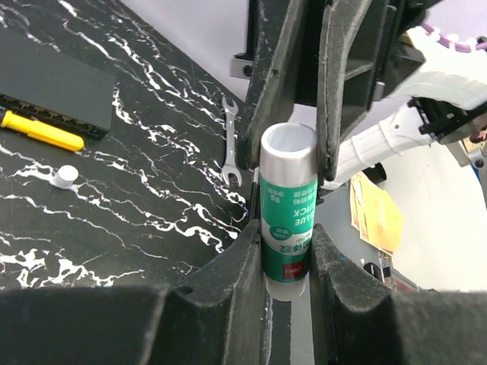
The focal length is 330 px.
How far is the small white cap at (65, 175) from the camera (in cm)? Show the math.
Physical size ~ 2.9 cm
Opposite edges: (58, 187), (72, 166)
Size in the image = sqrt((72 - 58)**2 + (187 - 166)**2) = 25 px
Depth = focal length * physical size / size in the image = 330 * 2.9 / 25 = 38.3 cm
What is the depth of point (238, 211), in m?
0.61
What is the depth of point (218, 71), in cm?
73.1
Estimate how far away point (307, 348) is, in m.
0.59
